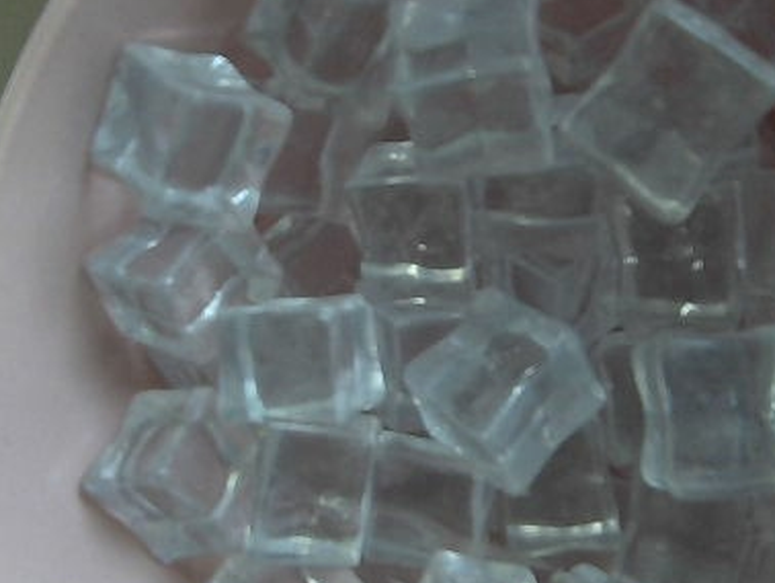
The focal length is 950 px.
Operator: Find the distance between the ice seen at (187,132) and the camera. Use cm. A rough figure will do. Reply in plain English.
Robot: The ice seen at (187,132) appears at a camera distance of 16 cm.
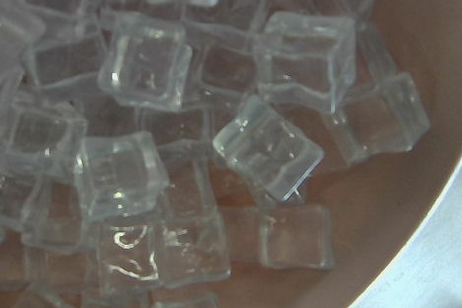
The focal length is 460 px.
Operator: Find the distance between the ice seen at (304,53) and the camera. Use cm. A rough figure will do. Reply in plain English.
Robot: The ice seen at (304,53) appears at a camera distance of 13 cm.
